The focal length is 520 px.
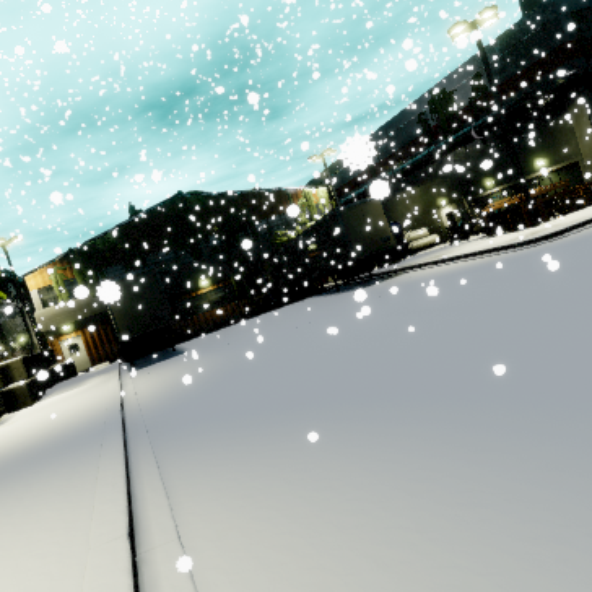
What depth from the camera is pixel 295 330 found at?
17.9 meters

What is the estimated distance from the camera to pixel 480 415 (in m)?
5.41

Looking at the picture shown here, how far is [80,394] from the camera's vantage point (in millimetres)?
17596

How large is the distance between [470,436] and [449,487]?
95cm

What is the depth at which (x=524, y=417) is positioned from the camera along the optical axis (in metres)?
5.05

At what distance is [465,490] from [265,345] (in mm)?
12740

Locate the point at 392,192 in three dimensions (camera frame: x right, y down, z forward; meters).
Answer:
(8.40, -9.12, 47.59)

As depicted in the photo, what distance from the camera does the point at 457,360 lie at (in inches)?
304

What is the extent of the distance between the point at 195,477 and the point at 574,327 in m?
5.51

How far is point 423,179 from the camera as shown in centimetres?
4313

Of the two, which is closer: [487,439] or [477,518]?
[477,518]

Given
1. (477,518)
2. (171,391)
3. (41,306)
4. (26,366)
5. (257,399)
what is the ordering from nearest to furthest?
(477,518)
(257,399)
(171,391)
(26,366)
(41,306)

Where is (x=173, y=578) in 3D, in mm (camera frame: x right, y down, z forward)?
(-935, 2130, 3807)

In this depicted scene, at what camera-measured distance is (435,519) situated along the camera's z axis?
3736mm

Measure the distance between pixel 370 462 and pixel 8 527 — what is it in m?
4.11

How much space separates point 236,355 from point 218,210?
25284 mm

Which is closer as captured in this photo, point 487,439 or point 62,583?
point 62,583

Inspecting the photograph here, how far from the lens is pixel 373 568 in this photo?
11.1ft

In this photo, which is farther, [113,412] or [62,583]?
[113,412]

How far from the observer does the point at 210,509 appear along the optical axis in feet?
16.7

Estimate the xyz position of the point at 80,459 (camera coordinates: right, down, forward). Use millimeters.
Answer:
(-3396, 2573, 7836)

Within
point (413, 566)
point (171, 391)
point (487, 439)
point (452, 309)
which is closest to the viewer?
point (413, 566)

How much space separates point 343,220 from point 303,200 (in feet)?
53.7
